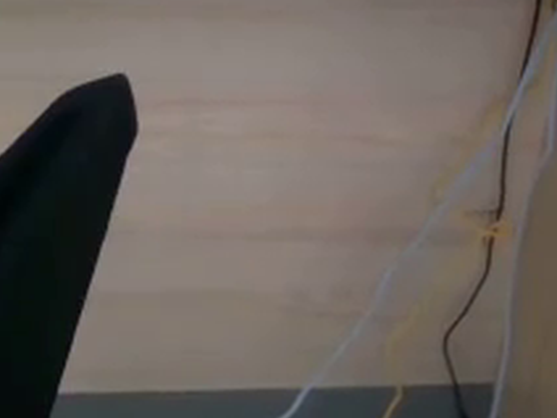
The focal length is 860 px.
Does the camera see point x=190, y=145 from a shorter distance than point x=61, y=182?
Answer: Nope.
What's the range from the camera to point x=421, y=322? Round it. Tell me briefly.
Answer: It's roughly 118 centimetres from the lens.
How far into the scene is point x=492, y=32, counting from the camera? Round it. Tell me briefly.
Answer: 87 centimetres.
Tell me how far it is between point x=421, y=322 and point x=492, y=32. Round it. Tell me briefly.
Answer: ~46 centimetres
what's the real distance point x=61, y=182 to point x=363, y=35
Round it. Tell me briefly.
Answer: approx 81 centimetres
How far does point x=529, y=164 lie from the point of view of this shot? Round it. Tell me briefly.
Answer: Looks like 97 centimetres.
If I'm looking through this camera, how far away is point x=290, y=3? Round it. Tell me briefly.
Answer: Looks like 87 centimetres.
